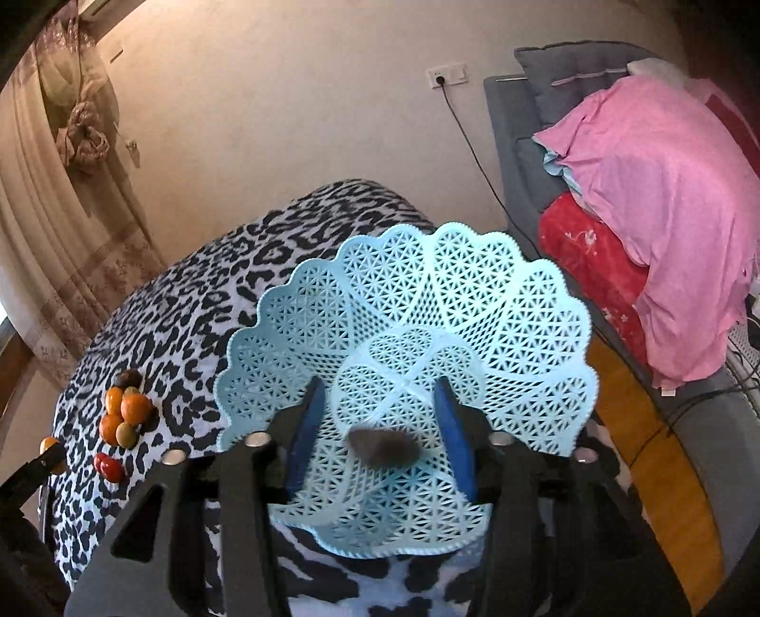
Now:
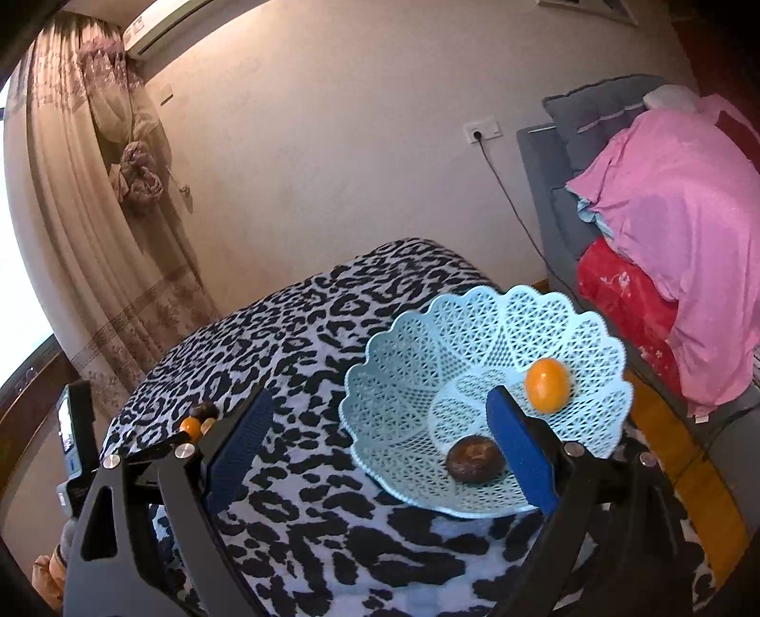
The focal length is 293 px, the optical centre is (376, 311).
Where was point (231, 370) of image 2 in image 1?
[155, 332]
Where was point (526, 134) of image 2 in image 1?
[494, 82]
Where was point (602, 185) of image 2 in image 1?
[573, 140]
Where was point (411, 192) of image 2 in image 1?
[364, 136]
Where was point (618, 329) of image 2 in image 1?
[580, 288]
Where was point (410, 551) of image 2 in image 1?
[301, 556]
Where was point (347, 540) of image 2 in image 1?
hidden
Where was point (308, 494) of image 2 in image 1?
hidden
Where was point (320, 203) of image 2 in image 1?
[268, 148]
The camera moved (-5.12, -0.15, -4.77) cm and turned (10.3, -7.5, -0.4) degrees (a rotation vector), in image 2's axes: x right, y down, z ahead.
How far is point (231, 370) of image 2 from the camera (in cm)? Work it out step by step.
Match in image 1: (155, 332)
Lens distortion: too large to triangulate
Depth by eye: about 42.7 cm
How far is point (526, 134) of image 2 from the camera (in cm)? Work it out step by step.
Match in image 1: (494, 82)
Lens distortion: too large to triangulate
Depth by eye: about 101.2 cm
